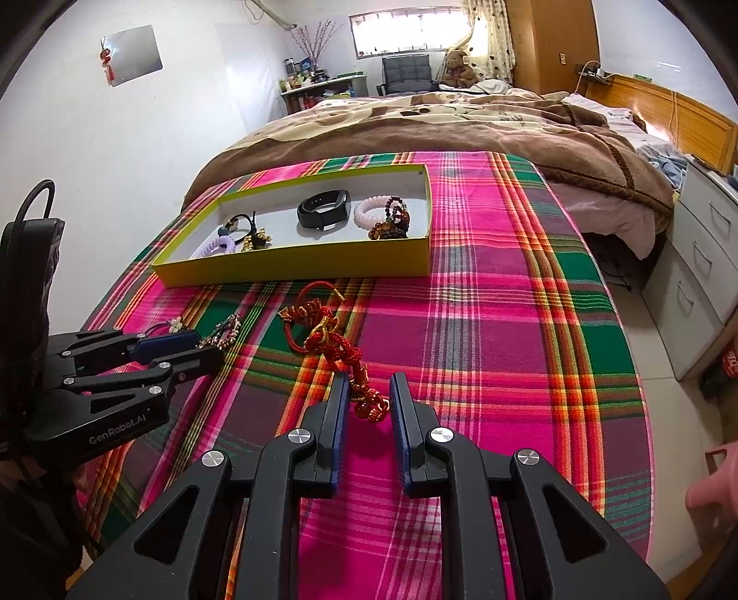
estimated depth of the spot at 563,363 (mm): 131
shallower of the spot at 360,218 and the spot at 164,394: spot at 164,394
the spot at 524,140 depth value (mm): 610
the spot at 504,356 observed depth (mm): 144
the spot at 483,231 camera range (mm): 223
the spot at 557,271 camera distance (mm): 177
